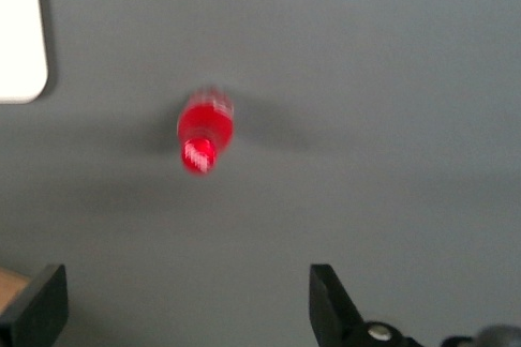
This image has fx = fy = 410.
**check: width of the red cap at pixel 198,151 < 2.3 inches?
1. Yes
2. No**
1. Yes

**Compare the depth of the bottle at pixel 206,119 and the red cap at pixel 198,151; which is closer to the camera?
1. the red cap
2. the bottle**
1. the red cap

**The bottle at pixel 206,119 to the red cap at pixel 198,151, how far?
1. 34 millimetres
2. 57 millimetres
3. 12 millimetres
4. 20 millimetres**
2. 57 millimetres

